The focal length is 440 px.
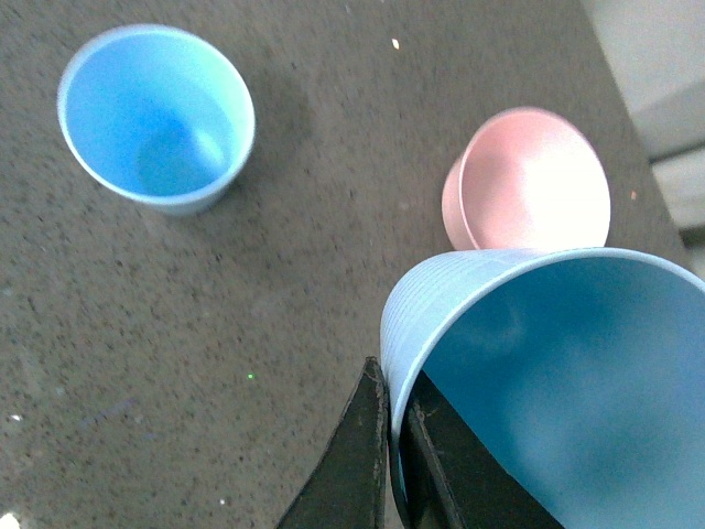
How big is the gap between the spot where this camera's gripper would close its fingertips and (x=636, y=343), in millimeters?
70

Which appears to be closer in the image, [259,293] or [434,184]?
[259,293]

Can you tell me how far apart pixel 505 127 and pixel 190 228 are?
21.6 centimetres

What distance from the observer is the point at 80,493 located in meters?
0.233

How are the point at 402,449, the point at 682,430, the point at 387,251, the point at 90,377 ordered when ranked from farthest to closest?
the point at 387,251 → the point at 90,377 → the point at 682,430 → the point at 402,449

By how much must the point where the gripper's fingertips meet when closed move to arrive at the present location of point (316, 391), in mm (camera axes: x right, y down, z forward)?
(-31, 54, 176)

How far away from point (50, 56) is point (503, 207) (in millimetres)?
306

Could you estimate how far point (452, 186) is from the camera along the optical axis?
28.7 cm

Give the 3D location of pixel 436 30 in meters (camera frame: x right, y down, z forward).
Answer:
(0.063, -0.180, 0.327)

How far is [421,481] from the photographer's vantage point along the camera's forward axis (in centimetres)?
7.5

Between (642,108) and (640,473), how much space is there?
1.213 feet

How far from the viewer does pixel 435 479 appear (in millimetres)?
66

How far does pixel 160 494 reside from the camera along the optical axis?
9.63 inches

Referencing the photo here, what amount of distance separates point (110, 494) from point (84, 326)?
93 mm

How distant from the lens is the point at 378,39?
311 millimetres

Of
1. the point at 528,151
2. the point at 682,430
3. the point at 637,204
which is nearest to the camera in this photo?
the point at 682,430

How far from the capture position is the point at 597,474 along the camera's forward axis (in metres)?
0.124

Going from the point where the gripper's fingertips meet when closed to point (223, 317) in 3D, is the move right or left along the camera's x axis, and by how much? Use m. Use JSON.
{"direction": "left", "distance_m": 0.085}

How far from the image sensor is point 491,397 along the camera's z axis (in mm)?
155

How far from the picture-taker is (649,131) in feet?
1.256

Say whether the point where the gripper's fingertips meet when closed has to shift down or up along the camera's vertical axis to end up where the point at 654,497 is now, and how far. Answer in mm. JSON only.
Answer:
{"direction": "down", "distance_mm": 36}

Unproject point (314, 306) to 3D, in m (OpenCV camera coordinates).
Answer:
(-0.024, 0.024, 0.280)

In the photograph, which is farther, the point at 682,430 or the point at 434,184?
the point at 434,184

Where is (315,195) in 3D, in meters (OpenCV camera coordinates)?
(-0.024, -0.048, 0.287)

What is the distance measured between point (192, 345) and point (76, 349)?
0.196 ft

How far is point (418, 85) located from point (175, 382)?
258mm
